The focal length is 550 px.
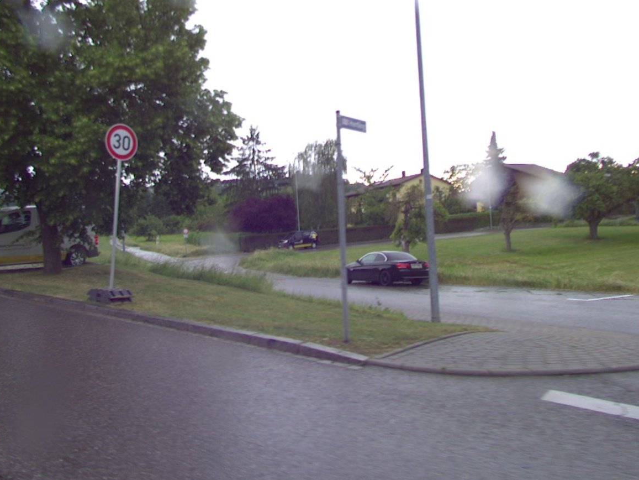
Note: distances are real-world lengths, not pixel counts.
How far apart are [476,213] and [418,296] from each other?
64.9 metres

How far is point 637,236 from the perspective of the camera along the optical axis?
4864 cm

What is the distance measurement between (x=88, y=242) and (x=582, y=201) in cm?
4096

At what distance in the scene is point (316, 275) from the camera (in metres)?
31.0

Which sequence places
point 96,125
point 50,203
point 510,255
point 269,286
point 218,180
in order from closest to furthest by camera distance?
point 96,125, point 50,203, point 269,286, point 218,180, point 510,255

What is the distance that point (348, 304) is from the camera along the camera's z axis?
1526 cm

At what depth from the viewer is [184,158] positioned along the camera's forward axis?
12067 mm

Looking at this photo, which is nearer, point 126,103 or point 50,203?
point 50,203

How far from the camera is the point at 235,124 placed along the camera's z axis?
14020 millimetres

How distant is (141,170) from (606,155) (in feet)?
150

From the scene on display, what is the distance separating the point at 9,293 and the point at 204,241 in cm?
5782

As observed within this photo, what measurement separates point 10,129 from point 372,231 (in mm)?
55152

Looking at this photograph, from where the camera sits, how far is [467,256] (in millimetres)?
41160

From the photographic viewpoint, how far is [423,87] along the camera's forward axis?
10.4m

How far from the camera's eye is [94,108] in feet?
34.9

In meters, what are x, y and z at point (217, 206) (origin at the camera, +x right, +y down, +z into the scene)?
(-2.65, -0.84, 14.09)

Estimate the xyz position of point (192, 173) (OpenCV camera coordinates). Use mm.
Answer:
(-3130, -1577, 13233)

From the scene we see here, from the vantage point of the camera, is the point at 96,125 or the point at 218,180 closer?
the point at 96,125

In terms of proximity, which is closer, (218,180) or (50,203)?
(50,203)

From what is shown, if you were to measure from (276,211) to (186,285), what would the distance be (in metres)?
46.2

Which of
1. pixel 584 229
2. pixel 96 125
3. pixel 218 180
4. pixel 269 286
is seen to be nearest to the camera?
pixel 96 125

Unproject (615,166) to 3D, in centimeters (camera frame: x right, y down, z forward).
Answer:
(2430, -593, 4722)

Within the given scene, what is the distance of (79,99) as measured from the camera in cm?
1049
